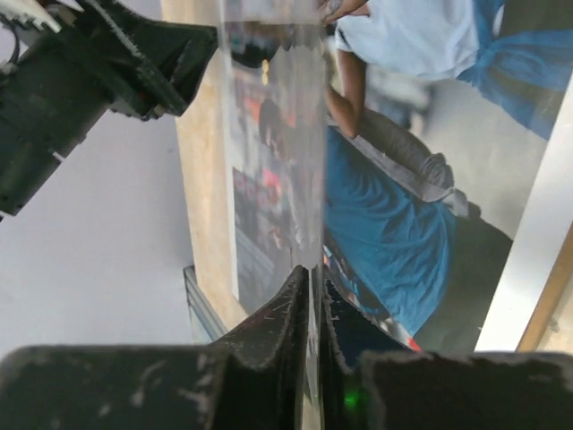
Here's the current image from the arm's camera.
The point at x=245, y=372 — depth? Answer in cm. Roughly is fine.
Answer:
4 cm.
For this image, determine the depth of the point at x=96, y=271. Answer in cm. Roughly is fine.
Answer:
62 cm.
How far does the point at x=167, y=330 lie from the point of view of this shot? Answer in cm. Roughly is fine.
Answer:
73 cm.
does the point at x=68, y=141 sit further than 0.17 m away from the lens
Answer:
Yes.
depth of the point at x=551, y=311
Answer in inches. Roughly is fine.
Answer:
5 in.
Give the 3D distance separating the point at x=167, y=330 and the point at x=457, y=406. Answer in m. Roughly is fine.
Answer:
0.76 m.
